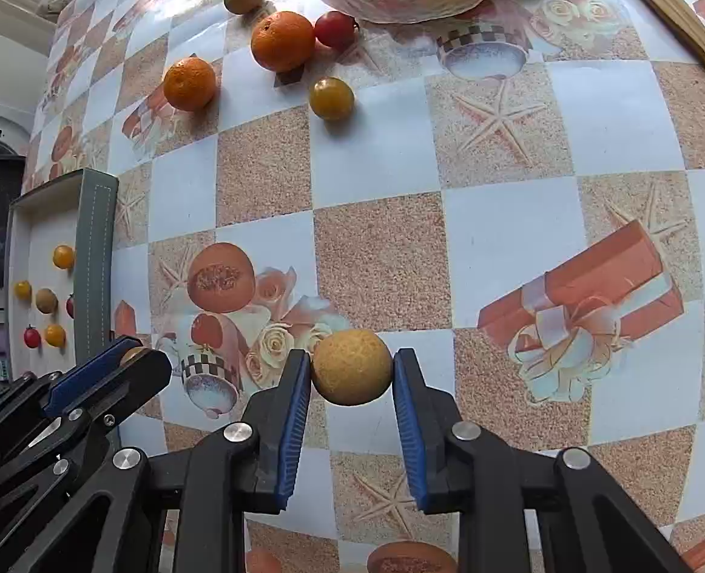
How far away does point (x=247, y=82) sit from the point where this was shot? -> Depth: 205 mm.
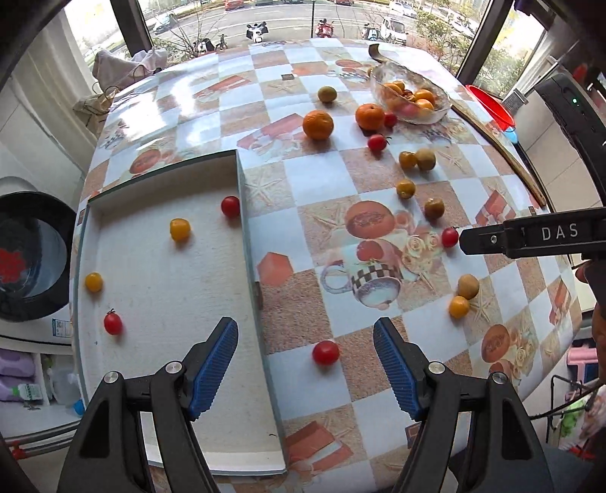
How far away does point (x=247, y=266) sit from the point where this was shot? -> Depth: 169 mm.
